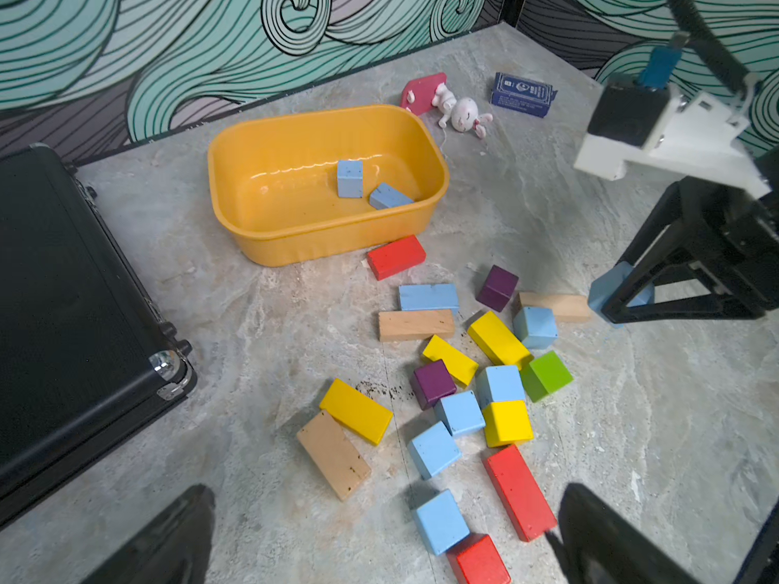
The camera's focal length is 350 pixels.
Measured across, the blue brick located at (x=459, y=411) comes to 3.4cm.
Measured across, the blue cube located at (x=438, y=517) comes to 3.2cm.
